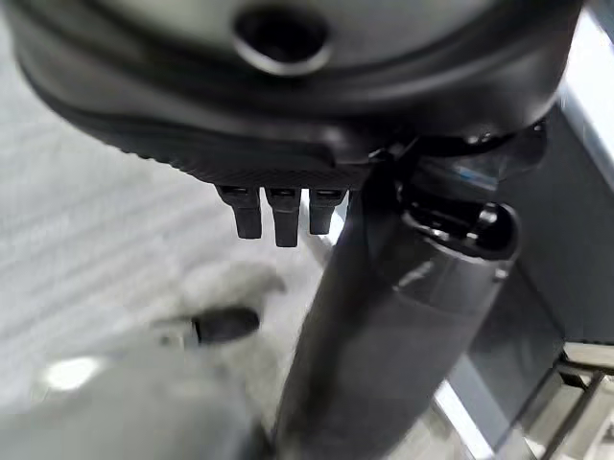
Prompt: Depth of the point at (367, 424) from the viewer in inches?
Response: That's 3.0 inches.

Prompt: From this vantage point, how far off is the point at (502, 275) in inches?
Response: Its depth is about 2.5 inches.

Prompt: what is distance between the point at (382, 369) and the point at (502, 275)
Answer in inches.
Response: approx 1.4 inches

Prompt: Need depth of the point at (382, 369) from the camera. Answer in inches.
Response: That's 2.8 inches.

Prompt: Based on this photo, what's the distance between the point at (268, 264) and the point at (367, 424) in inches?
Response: I'd say 23.1 inches.

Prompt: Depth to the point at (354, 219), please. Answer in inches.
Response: Approximately 2.7 inches.

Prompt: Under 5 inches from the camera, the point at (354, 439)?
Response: Yes

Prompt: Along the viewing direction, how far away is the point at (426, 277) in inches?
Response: Estimated at 2.4 inches.

